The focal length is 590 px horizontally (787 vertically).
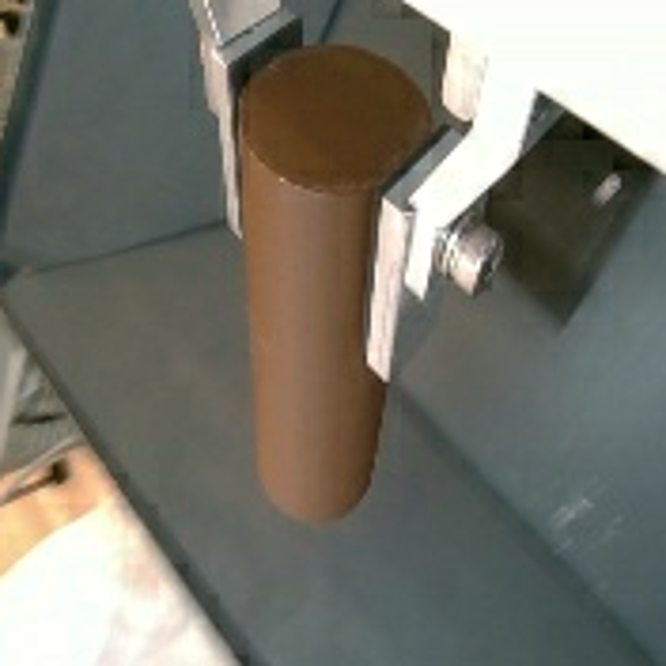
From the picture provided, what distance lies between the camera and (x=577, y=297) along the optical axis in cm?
43.3

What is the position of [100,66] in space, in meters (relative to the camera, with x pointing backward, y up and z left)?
(-0.498, 0.169, 0.197)

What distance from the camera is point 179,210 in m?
0.560

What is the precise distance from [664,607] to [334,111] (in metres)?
0.441

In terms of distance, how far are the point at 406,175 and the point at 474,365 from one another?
39.3cm

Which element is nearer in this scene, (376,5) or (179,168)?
(376,5)

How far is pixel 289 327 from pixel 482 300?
37.0 centimetres

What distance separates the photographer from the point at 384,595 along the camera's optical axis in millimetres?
450

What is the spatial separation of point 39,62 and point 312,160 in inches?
18.64

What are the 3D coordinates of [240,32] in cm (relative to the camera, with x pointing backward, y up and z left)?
(-13.8, 5.2, 2.1)

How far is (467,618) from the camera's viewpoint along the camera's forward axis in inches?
17.54

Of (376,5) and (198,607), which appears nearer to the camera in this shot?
(198,607)

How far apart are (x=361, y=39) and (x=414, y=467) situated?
0.275 meters

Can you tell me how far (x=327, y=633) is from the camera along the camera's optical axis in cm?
43.8

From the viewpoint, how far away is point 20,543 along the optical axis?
2.095 meters

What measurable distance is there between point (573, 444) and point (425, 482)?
0.115m

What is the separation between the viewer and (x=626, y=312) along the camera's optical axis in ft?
1.442

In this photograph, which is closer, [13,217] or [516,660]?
[516,660]

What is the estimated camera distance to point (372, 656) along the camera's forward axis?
432 mm

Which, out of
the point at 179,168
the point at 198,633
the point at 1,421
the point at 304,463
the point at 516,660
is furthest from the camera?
the point at 1,421

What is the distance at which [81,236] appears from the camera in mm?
552

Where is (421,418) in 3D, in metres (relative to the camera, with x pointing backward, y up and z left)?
(-0.513, -0.056, -0.076)

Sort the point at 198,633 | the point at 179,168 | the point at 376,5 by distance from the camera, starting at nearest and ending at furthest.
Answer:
the point at 198,633 < the point at 376,5 < the point at 179,168
